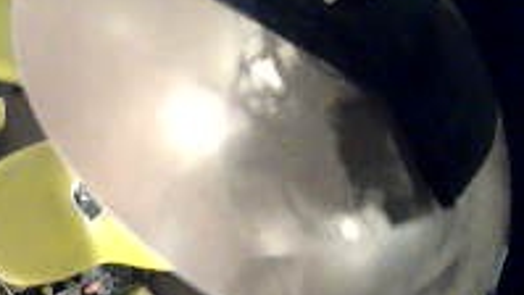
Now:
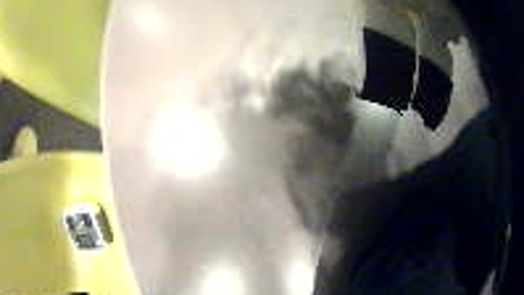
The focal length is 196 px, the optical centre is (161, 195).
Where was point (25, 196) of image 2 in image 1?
[31, 182]
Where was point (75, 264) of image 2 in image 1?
[91, 238]
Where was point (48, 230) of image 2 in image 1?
[61, 209]
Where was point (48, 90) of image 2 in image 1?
[9, 71]
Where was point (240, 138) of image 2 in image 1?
[56, 2]
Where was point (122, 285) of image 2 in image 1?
[133, 239]
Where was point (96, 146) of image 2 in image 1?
hidden
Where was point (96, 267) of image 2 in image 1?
[109, 231]
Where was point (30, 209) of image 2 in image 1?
[39, 193]
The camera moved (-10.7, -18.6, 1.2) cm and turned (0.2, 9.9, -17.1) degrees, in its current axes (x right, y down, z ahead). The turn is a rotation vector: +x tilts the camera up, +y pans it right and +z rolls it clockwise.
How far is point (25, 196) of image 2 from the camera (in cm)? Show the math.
In image 1: (31, 182)
Lens distortion: too large to triangulate
Depth ≈ 49.9 cm
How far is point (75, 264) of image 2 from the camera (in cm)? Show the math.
In image 1: (91, 238)
Lens distortion: too large to triangulate
Depth ≈ 65.3 cm
